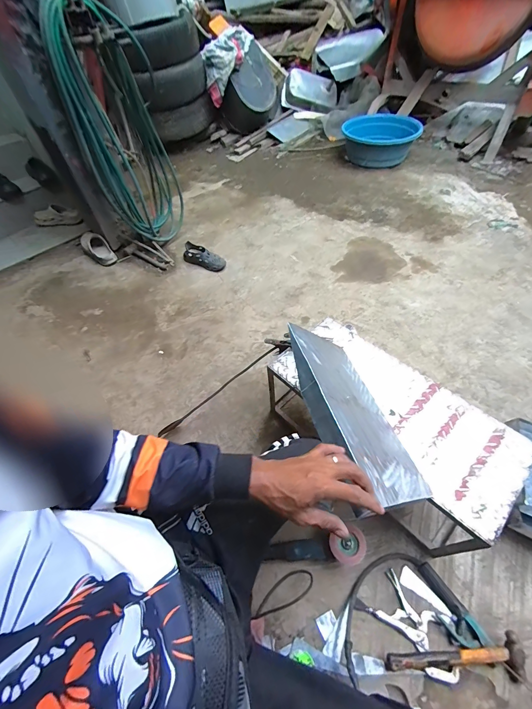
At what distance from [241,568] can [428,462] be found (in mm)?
520

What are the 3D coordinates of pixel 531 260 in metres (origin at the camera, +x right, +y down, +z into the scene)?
(1.479, -0.523, 1.657)

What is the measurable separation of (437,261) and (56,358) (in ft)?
6.947

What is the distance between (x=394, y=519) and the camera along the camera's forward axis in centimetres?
95.8

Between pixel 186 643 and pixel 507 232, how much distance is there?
2431mm

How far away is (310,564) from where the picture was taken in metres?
0.890

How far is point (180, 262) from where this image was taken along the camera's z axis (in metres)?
1.838

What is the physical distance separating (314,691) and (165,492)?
1.098ft

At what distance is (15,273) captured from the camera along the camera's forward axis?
163.6cm

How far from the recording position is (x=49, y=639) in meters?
0.186

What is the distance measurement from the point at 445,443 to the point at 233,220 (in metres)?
2.040

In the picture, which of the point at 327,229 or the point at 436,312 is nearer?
the point at 436,312

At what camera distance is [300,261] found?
1.797 meters

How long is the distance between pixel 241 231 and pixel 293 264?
551 millimetres

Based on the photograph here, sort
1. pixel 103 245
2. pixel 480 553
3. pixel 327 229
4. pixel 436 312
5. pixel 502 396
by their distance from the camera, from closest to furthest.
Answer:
pixel 480 553 < pixel 502 396 < pixel 436 312 < pixel 103 245 < pixel 327 229

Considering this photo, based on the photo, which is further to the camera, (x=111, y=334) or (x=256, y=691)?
(x=111, y=334)

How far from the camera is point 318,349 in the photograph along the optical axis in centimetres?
79.1

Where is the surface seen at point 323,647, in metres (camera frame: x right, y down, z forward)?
(0.150, 0.768, 0.778)

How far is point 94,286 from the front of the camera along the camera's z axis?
1.684m

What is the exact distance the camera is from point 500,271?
1.628 meters

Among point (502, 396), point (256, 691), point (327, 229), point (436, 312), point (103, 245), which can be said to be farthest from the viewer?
point (327, 229)

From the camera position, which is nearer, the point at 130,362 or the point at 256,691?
the point at 256,691

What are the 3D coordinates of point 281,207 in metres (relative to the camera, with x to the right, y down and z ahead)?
(0.113, -1.092, 2.203)
